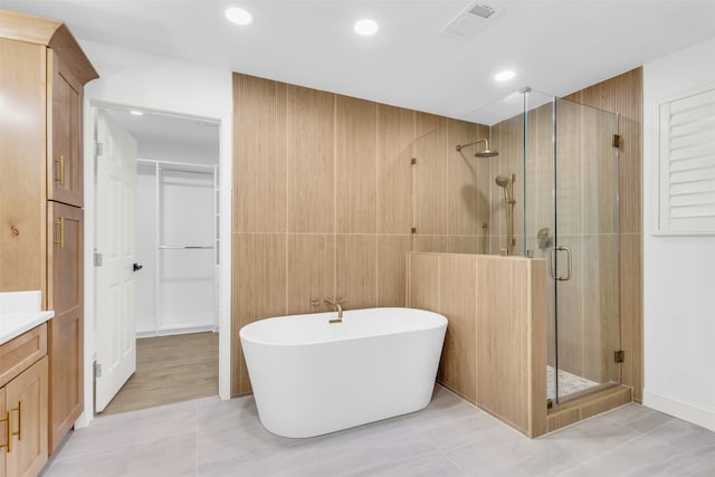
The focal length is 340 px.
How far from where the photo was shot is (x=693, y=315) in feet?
7.39

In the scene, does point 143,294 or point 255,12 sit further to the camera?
point 143,294

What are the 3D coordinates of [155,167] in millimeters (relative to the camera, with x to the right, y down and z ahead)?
(-2549, -904, 4340)

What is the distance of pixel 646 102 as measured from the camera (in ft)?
8.11

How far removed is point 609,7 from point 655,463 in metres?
2.45

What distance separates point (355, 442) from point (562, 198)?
2.04 m

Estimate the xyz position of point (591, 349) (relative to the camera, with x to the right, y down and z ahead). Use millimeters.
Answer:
(1720, 813, 2523)

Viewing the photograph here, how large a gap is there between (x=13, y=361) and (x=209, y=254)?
328cm

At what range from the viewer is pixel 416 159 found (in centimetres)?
325

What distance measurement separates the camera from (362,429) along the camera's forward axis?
2.16 metres

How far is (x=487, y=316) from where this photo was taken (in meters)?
2.34

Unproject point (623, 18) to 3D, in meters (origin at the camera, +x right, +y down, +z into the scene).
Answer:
(1.51, -1.24, 1.94)

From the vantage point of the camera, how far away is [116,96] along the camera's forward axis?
90.3 inches

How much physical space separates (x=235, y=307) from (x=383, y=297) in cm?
129

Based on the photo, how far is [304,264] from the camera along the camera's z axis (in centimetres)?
283

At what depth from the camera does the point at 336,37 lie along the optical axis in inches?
84.6

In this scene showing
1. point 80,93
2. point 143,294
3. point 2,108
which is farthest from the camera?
point 143,294

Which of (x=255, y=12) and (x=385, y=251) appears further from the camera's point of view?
(x=385, y=251)

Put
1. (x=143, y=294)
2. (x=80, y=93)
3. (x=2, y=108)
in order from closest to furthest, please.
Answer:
(x=2, y=108) → (x=80, y=93) → (x=143, y=294)

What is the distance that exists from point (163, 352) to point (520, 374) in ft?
11.2

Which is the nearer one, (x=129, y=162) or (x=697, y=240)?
(x=697, y=240)

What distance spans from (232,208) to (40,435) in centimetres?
161

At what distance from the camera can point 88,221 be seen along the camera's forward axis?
222 cm
